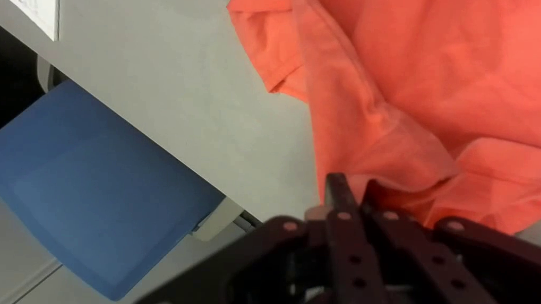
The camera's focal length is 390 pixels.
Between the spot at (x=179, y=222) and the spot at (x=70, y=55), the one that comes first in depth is the spot at (x=70, y=55).
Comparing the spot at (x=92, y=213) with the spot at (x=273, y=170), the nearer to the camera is the spot at (x=273, y=170).
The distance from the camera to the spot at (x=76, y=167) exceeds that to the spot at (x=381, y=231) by 27.9 inches.
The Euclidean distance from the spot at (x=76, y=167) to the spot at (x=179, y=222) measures 9.8 inches.
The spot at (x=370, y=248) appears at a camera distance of 4.0 inches.
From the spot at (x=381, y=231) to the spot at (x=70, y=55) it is 27.0 inches.
